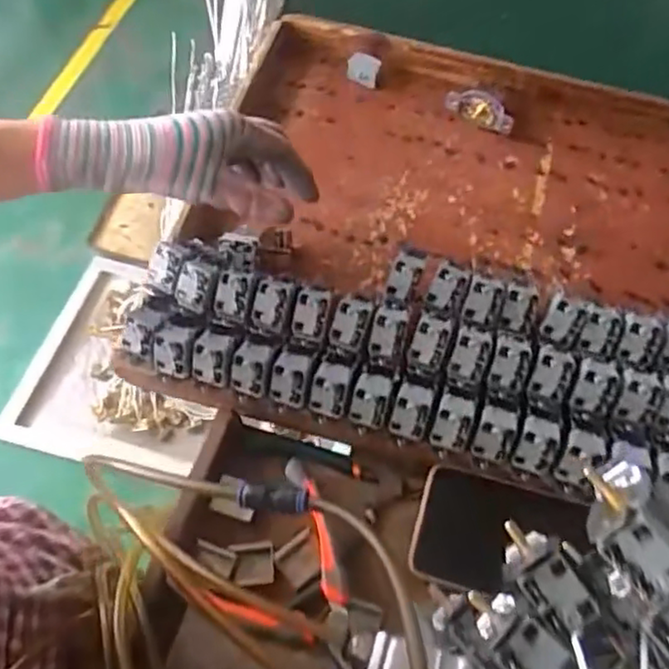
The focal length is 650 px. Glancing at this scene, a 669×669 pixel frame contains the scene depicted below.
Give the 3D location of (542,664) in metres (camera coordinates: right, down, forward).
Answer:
(0.083, 0.131, 0.260)

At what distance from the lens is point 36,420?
1.245m

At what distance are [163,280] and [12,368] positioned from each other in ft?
3.630

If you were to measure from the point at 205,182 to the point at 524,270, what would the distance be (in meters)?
0.282

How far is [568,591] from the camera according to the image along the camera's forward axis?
0.282 m

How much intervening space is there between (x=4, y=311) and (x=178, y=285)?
3.804ft

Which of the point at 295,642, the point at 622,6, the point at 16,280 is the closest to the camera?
the point at 295,642

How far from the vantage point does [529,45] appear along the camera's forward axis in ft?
3.174

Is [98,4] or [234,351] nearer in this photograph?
[234,351]

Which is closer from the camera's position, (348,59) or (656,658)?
(656,658)

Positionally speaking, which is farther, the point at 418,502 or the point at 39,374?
the point at 39,374

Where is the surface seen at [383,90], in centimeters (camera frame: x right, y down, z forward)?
(4.9, -24.5, 65.1)

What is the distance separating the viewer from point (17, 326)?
4.738 ft

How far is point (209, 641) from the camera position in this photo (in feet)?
1.322

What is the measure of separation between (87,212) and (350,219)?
106.9cm

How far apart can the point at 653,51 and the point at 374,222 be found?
64.2 cm

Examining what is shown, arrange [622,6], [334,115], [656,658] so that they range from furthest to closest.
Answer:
[622,6]
[334,115]
[656,658]

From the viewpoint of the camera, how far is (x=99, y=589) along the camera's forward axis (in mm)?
435

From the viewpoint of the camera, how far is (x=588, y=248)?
56.4cm

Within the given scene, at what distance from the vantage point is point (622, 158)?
61.4 cm

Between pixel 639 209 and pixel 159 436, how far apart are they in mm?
940

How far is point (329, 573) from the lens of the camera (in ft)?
1.345

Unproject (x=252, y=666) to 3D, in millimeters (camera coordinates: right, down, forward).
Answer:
(-49, 199, 396)
